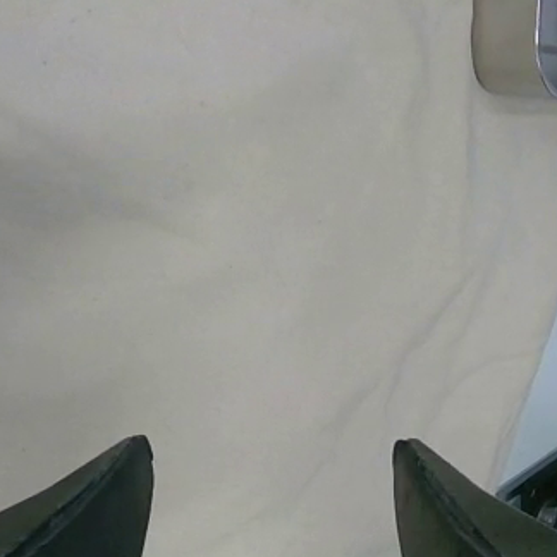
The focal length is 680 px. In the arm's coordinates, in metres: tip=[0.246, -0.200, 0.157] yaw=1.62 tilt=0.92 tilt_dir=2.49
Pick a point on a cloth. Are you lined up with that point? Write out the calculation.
Cloth: at (210, 205)
Going straight down, the gripper lands at: (50, 352)
Error right in the picture ≈ 0.071 m
Error up in the picture ≈ 0.054 m
Picture right, in the arm's axes = (cos(yaw), sin(yaw)) = (cos(1.62), sin(1.62)) = (-0.049, 0.999)
Picture up, in the arm's axes = (-sin(yaw), cos(yaw)) = (-0.999, -0.049)
Move = error right × picture right + error up × picture up = 0.071 × (-0.049, 0.999) + 0.054 × (-0.999, -0.049) = (-0.057, 0.068) m
New position = tip + move = (0.246, -0.200) + (-0.057, 0.068) = (0.189, -0.132) m
Length of the move = √((-0.057)² + 0.068²) = 0.089 m
Lined up (within 0.02 m)? 0.089 ≥ 0.02, so no
